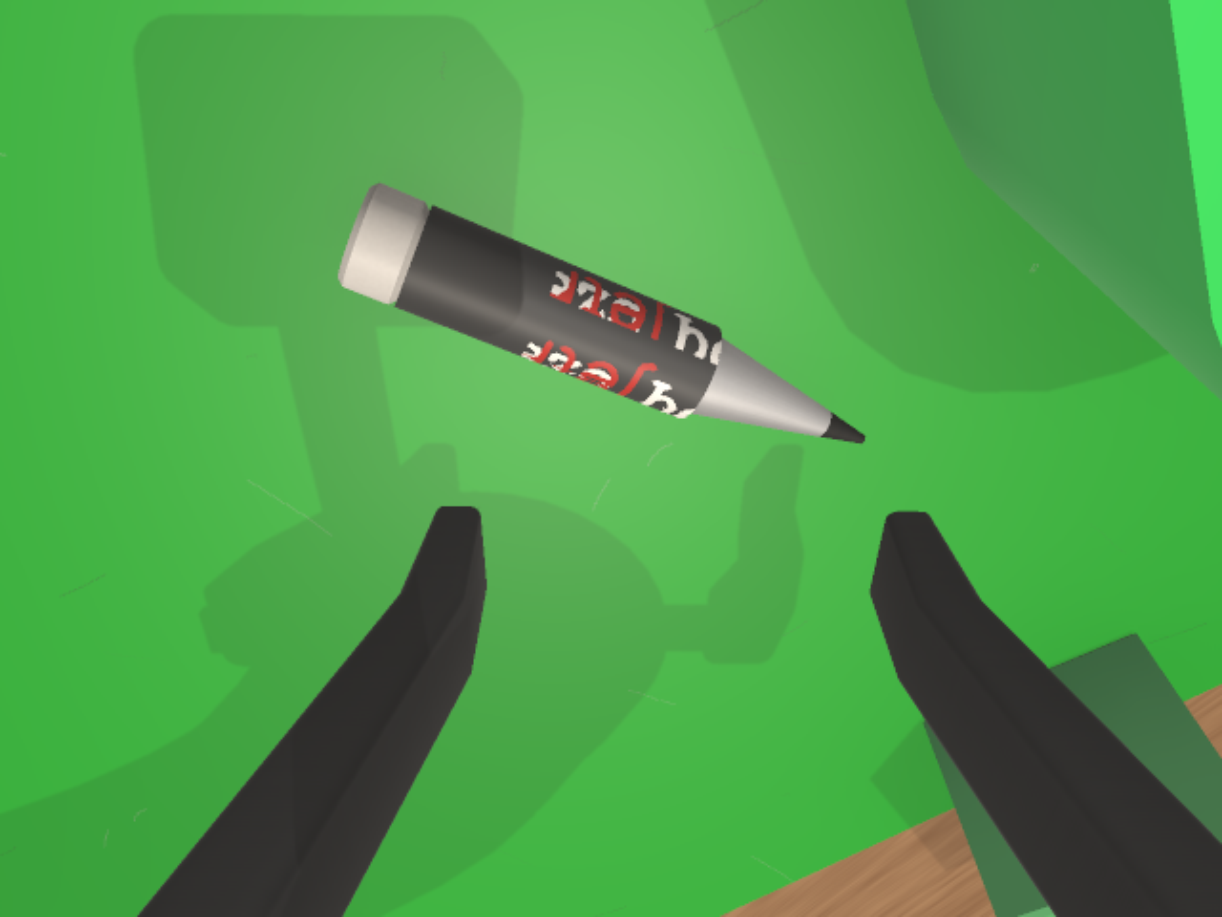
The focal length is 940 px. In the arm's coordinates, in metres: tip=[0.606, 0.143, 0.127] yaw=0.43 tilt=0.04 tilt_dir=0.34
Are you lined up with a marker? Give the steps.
Marker: pixel (566, 318)
Going straight down, the gripper lands at: (660, 410)
Offset right in the image ≈ -0.016 m
Offset up in the image ≈ 0.026 m
Image right, in the arm's axes = (cos(yaw), sin(yaw)) = (cos(0.43), sin(0.43)) = (0.909, 0.417)
Image up, in the arm's axes = (-sin(yaw), cos(yaw)) = (-0.417, 0.909)
Move = offset right * image right + offset up * image up = -0.016 * (0.909, 0.417) + 0.026 * (-0.417, 0.909) = (-0.025, 0.017) m
New position = tip + move = (0.606, 0.143) + (-0.025, 0.017) = (0.581, 0.160) m
Distance to move = sqrt((-0.025)^2 + 0.017^2) = 0.030 m
Lined up (within 0.02 m)? 0.030 >= 0.02, so no
